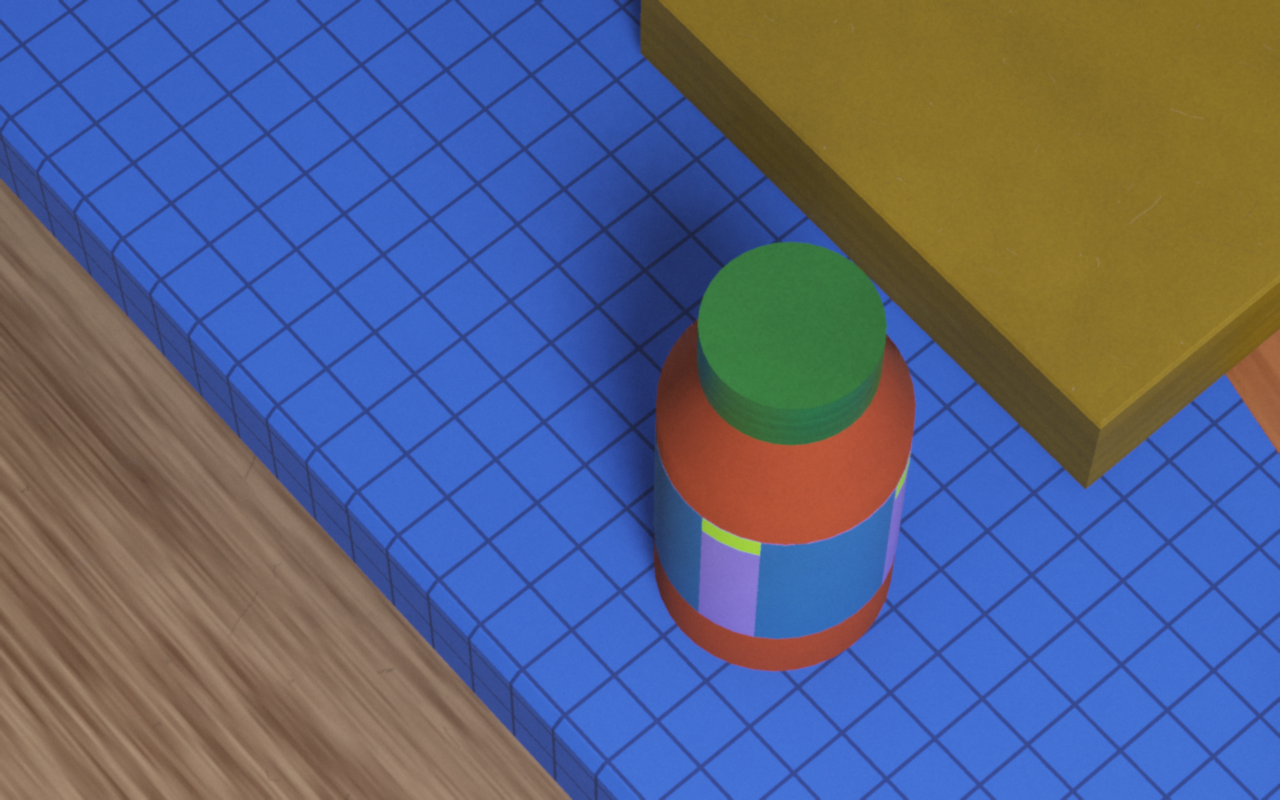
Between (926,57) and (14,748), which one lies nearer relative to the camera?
(926,57)

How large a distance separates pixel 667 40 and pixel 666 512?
111 millimetres

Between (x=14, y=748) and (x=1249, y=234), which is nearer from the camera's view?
(x=1249, y=234)

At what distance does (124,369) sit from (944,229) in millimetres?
950

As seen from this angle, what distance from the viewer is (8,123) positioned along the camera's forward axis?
2.468 feet

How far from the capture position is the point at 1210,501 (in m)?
0.718

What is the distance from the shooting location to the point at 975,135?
72.0cm

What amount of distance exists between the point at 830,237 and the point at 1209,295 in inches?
2.94

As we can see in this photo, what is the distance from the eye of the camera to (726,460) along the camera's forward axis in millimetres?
641

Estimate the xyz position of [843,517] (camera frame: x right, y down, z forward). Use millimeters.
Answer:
(33, 19, 649)

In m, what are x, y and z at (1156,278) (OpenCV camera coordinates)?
(0.092, -0.022, 0.708)

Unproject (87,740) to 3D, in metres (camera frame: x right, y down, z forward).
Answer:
(-0.216, 0.133, 1.552)

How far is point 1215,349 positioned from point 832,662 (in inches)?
3.50

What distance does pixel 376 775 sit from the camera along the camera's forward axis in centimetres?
154.6

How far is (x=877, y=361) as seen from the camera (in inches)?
24.69

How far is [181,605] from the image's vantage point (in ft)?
5.177

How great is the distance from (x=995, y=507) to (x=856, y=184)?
0.064m

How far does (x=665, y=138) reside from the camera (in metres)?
0.751

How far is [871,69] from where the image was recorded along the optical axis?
0.727m

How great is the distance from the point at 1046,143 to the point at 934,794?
0.121 meters
